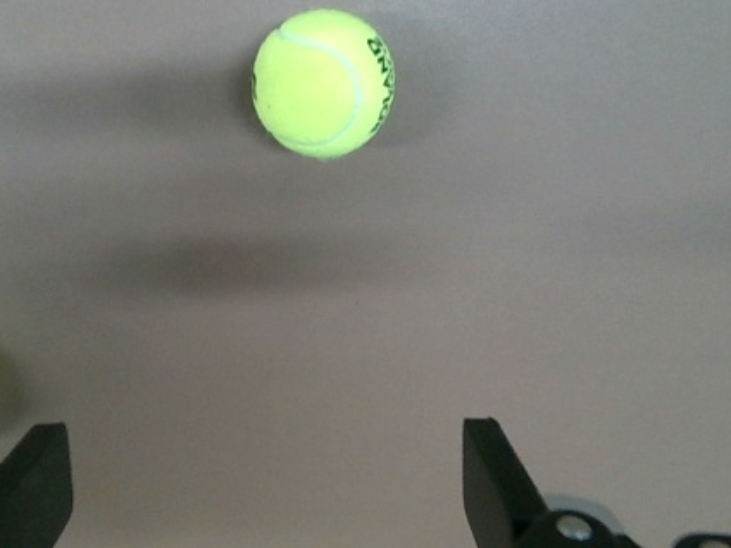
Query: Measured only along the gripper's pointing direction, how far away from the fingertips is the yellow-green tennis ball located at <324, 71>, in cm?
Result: 13.5 cm or so.
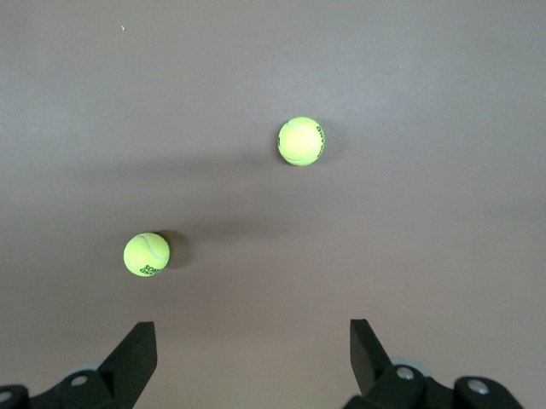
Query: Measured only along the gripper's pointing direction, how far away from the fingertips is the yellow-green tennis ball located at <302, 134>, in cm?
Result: 29.7 cm or so.
